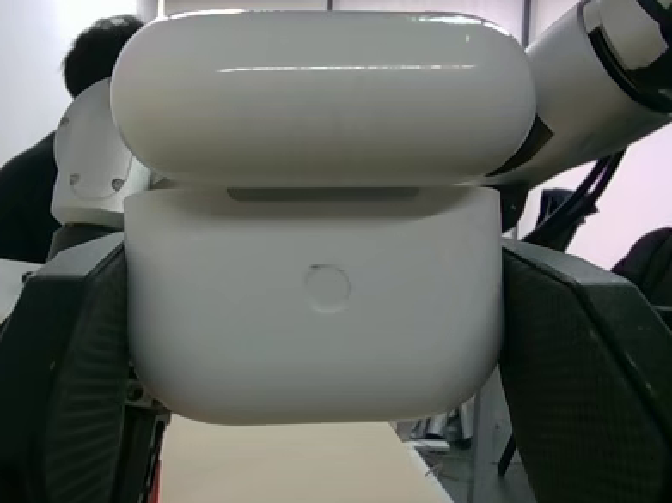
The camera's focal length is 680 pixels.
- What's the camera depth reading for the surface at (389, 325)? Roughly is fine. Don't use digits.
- Eighty-seven millimetres
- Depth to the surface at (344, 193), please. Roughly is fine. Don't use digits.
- Eighty-nine millimetres
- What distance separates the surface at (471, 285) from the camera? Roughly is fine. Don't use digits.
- Eighty-nine millimetres
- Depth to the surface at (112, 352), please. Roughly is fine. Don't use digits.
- Seventy-nine millimetres
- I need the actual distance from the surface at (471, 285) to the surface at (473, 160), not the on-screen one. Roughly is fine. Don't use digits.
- Seventeen millimetres
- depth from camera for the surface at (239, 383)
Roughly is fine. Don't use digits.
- Eighty-five millimetres
